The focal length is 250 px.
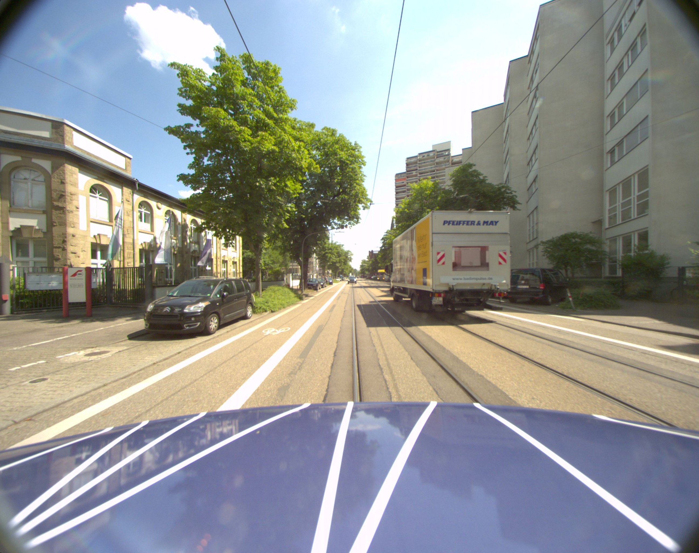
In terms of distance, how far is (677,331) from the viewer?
6875mm

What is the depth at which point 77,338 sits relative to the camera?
6672mm

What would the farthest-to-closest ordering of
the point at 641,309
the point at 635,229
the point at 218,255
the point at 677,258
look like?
the point at 218,255 → the point at 635,229 → the point at 677,258 → the point at 641,309

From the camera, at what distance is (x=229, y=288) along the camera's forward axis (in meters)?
8.37

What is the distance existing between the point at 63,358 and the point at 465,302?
9.47 meters

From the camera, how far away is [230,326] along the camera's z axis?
29.2 ft

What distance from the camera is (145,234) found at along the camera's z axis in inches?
695

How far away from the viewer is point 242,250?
3292 centimetres

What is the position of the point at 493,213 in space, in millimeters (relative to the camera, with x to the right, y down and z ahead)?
(3887, -1777, 6706)

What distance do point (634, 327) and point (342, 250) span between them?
69179mm

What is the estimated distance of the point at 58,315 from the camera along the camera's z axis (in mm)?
9728

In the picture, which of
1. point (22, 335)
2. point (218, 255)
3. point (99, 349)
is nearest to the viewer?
point (99, 349)

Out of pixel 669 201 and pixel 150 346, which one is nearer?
pixel 150 346

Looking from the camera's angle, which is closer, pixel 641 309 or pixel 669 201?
pixel 641 309

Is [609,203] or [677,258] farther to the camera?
[609,203]

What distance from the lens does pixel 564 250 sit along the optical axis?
1811cm

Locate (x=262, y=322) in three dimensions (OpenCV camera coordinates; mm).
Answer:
(-3549, 1729, 9842)

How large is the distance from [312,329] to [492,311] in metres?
5.40

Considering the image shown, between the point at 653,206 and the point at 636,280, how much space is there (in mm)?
4581

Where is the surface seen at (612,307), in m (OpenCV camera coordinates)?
(11.81, 1.28, 11.09)

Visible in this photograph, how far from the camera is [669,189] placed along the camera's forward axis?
13.9 metres

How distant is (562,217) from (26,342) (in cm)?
3174

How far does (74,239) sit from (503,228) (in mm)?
19865
